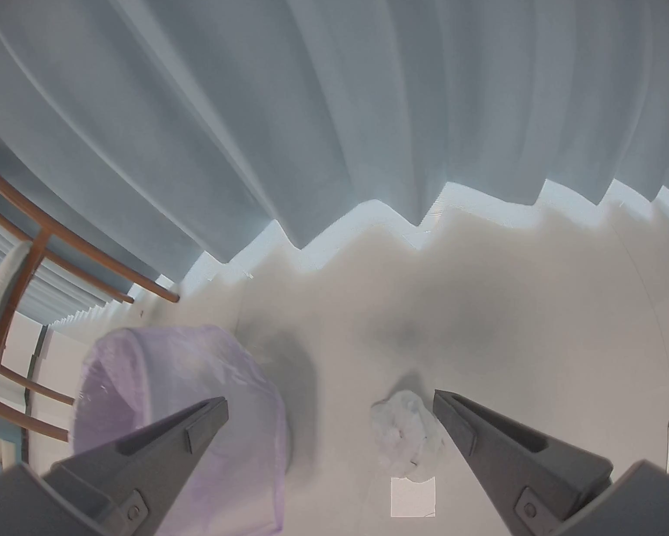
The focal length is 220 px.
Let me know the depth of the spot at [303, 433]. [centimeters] Around 28.1 cm.
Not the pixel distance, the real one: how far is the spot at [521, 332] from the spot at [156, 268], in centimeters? About 78.6 cm.
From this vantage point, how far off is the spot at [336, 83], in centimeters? Looks like 26.3 cm.
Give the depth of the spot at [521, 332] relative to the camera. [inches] That's 10.2 in.
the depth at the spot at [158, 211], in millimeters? Around 441 mm.
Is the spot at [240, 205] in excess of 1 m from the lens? No.
